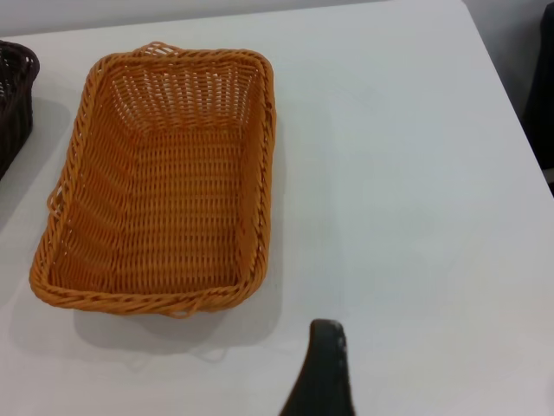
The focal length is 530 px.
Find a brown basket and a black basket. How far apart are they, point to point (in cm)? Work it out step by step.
Brown basket: at (159, 182), depth ~ 57.7 cm
Black basket: at (16, 94), depth ~ 57.4 cm
Difference across the image ~ 18.0 cm
Depth difference = 57.7 - 57.4 = 0.3 cm
Total distance = sqrt(difference across the image**2 + depth difference**2) = sqrt(18.0**2 + 0.3**2) = 18.0 cm
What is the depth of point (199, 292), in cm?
41.6
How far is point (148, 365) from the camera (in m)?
0.47
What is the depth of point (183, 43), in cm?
69.7
